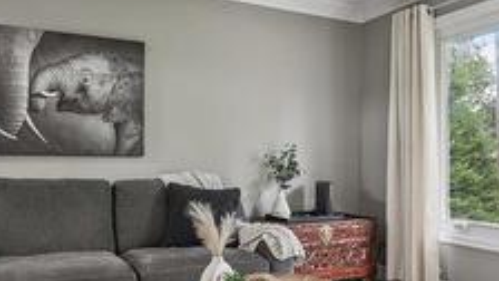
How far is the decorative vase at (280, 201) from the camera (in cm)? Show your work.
Edges: (286, 188), (279, 220)
True size ≈ 26.6 cm
Apparent size = √((286 - 279)² + (220 - 188)²) = 33 px
Focal length ≈ 490 px
Distance = focal length × true size / apparent size = 490 × 26.6 / 33 = 395.0 cm
